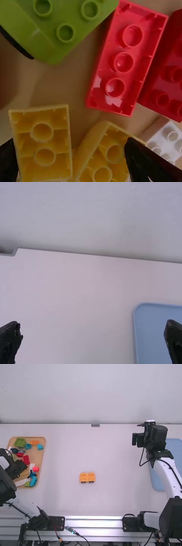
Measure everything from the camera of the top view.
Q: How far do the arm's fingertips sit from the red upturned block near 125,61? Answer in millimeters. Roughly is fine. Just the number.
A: 64
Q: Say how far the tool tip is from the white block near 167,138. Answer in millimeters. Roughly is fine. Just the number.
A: 73
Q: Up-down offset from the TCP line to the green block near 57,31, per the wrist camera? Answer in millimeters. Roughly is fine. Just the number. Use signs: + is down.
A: -68
